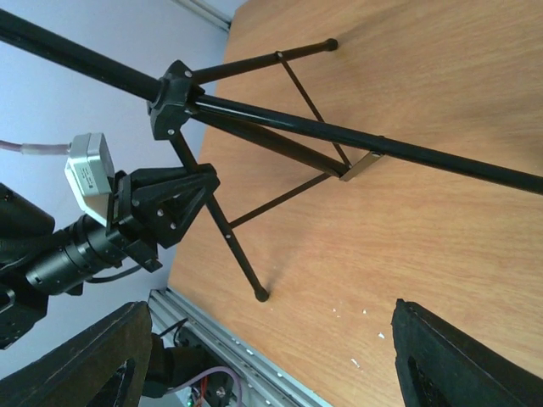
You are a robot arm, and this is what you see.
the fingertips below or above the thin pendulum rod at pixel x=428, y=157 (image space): Below.
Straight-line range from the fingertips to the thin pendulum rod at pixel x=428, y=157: 194 mm.
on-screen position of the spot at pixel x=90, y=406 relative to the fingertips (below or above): Below.
